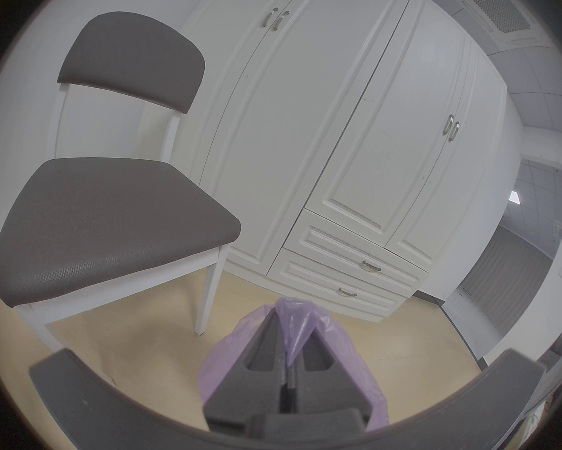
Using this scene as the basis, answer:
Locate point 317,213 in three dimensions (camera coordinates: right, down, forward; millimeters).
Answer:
(134, -44, 588)

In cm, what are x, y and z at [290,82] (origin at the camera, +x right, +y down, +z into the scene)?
(2.9, -46.8, 42.3)

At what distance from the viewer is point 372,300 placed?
741 mm

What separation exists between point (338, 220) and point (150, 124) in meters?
0.867

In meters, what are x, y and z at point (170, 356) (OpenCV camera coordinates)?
(-0.325, 0.382, 0.332)

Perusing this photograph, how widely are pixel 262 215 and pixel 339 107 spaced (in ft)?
1.540

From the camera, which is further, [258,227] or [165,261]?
[258,227]

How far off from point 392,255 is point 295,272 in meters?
0.446

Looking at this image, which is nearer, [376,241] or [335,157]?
[335,157]

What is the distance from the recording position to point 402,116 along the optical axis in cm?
42.0

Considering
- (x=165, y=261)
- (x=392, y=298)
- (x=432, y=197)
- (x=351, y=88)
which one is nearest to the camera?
(x=165, y=261)

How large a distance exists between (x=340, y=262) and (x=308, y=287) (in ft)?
0.645

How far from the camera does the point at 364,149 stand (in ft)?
1.600

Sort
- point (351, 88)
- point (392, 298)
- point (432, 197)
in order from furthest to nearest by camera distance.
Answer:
1. point (392, 298)
2. point (432, 197)
3. point (351, 88)

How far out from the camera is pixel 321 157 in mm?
514

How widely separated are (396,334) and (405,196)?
91.3cm

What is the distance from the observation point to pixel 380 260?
63.7 centimetres

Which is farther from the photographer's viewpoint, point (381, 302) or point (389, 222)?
point (381, 302)

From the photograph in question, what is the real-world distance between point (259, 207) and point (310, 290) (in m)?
0.463

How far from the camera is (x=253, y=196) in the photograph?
58.6cm

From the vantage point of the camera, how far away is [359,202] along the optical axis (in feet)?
1.835

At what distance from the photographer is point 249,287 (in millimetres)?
729

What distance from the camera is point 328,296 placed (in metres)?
0.747
